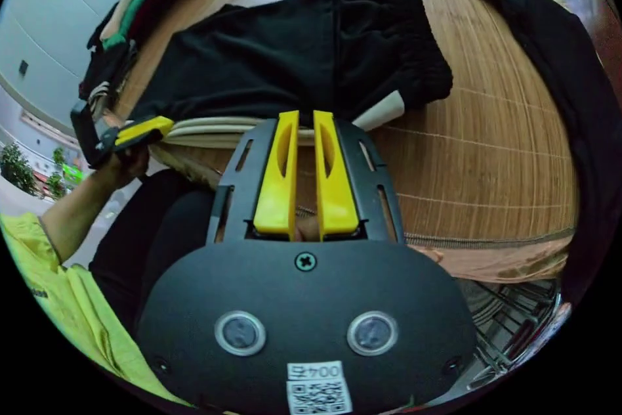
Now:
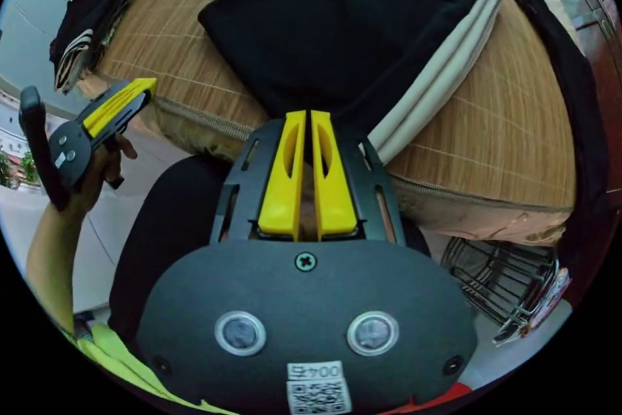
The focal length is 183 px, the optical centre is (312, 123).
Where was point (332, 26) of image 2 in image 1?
[210, 76]
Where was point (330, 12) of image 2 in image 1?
[213, 65]
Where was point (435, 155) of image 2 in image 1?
hidden
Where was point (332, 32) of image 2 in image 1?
[209, 80]
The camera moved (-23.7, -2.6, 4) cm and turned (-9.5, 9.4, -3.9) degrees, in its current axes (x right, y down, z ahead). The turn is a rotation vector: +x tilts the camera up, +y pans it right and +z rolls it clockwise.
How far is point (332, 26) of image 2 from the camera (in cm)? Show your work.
Same point in image 1: (210, 76)
Lens distortion: too large to triangulate
Depth by eye ≈ 19.6 cm
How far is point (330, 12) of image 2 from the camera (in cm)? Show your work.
Same point in image 1: (213, 65)
Lens distortion: too large to triangulate
Depth by eye ≈ 20.2 cm
